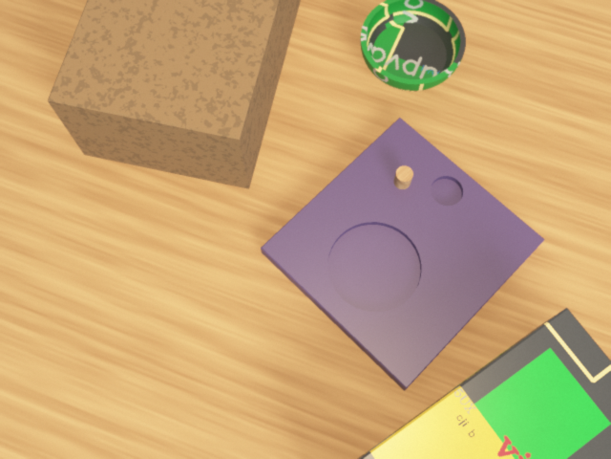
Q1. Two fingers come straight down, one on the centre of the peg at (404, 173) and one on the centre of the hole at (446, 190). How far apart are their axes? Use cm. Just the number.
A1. 2

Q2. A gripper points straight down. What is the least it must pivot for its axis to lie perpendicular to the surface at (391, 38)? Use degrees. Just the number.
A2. 0

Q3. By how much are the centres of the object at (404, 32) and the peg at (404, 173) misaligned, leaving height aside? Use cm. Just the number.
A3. 8

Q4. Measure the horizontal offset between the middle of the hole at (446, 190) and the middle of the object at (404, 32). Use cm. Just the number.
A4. 8

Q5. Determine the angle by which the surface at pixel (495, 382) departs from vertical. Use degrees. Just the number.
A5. 90

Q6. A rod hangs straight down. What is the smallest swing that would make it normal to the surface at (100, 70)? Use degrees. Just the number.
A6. 0

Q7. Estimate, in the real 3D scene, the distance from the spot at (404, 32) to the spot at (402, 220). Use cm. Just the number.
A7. 11

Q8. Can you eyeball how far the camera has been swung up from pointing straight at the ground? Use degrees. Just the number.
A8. 20

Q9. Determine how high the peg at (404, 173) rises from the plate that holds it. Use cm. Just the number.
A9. 1

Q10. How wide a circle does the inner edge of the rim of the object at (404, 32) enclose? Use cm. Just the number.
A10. 5

